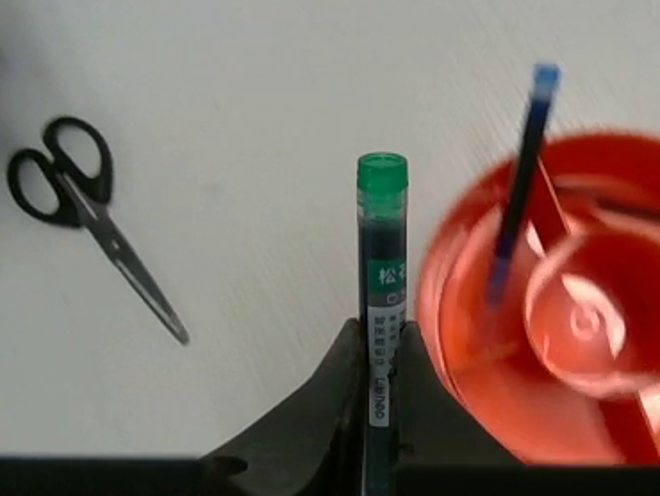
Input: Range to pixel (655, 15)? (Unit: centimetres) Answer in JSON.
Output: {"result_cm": 36.4}
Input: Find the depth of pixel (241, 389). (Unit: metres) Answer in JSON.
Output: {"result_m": 0.394}
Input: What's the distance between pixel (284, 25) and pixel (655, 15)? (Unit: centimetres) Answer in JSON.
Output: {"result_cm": 21.1}
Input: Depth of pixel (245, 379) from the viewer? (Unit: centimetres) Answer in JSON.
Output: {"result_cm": 39.4}
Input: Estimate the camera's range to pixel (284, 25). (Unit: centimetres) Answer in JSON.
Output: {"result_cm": 42.0}
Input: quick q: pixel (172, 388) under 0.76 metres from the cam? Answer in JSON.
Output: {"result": true}
